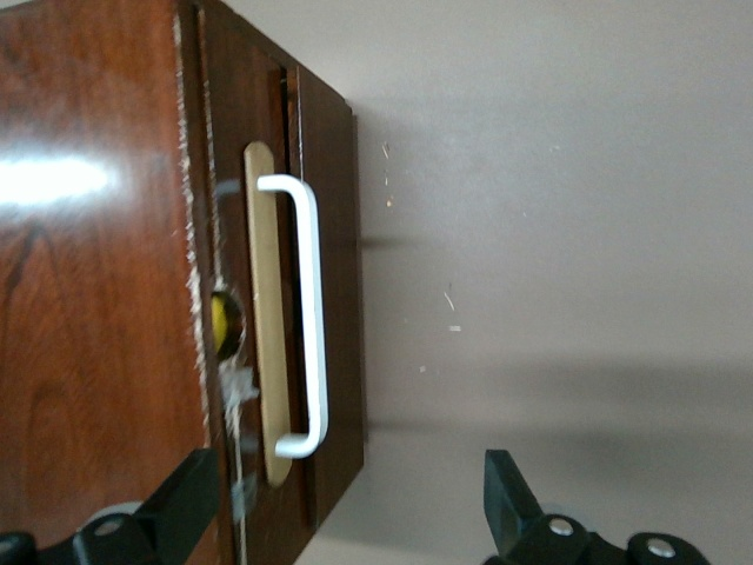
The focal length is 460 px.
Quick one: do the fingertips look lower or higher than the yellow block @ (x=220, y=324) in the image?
Lower.
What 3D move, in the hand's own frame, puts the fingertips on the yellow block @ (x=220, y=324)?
Left by 71 millimetres, then up by 37 millimetres, then forward by 71 millimetres.
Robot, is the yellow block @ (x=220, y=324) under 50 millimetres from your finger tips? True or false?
False.
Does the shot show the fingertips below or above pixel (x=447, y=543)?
Above.
